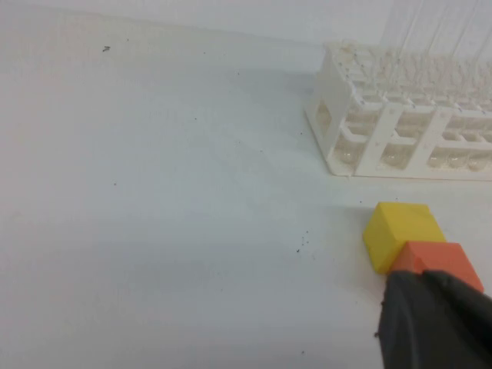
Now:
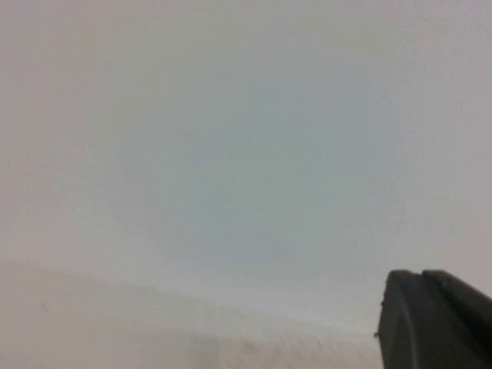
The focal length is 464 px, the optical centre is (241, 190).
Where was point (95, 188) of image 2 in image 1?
out of view
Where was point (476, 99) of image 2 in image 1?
out of view
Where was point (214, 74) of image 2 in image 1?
out of view
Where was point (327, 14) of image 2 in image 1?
out of view
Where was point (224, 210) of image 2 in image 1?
out of view
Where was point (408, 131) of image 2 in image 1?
out of view
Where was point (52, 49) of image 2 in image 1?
out of view
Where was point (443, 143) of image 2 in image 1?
out of view
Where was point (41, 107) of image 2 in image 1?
out of view
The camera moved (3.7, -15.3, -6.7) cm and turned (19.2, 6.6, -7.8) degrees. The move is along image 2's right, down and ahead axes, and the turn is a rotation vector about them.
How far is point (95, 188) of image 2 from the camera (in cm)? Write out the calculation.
Match in image 1: out of view, so can't triangulate
Depth ≈ 55.7 cm
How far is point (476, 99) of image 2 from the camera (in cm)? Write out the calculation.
Match in image 1: out of view, so can't triangulate
Depth ≈ 49.7 cm
